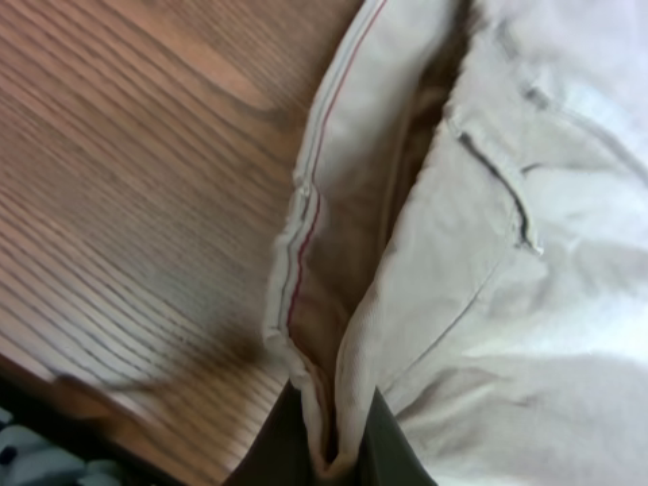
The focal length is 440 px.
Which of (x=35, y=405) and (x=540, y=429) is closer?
(x=35, y=405)

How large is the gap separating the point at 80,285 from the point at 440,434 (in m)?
0.212

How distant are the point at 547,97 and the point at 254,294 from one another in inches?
7.68

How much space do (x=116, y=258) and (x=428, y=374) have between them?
177 mm

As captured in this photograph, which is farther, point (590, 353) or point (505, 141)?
point (590, 353)

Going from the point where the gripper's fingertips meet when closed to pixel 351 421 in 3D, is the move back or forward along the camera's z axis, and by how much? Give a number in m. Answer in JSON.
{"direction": "back", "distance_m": 0.023}

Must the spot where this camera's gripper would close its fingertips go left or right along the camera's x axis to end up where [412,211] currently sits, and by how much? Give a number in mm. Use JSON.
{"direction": "right", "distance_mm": 42}

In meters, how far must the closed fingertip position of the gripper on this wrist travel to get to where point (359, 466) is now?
0.035

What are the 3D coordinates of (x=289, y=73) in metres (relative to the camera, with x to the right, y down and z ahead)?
(-0.018, -0.088, 0.228)

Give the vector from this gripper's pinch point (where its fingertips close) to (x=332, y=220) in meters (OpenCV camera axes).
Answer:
(0.003, -0.045, 0.121)

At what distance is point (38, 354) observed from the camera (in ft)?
0.775

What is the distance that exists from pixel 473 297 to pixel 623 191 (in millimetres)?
114

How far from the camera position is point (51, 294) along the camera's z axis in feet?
0.762

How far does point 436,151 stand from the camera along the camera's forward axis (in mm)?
223

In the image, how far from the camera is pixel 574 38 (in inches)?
9.27

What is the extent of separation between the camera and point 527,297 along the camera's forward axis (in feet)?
0.783

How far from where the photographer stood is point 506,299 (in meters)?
0.236

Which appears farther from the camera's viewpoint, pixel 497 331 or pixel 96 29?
pixel 497 331

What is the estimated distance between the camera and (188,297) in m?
0.241

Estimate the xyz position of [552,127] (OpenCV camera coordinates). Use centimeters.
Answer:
(12.8, -6.5, 24.1)

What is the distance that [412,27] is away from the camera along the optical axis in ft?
0.738

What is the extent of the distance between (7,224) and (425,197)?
0.212 m

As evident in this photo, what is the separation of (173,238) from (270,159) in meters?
0.066

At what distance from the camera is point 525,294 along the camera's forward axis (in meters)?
0.239

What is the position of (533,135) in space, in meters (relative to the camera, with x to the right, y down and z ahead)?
(0.116, -0.059, 0.239)
